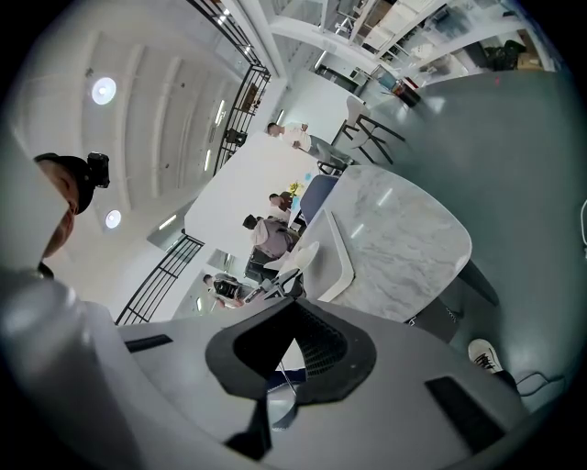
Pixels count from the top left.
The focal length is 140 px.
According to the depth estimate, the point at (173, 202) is 4.45 m from the camera.
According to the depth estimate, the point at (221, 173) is 3.05 m from the camera.
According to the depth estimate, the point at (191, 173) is 5.31 m from the camera.
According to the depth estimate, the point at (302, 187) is 1.74 m from the camera.
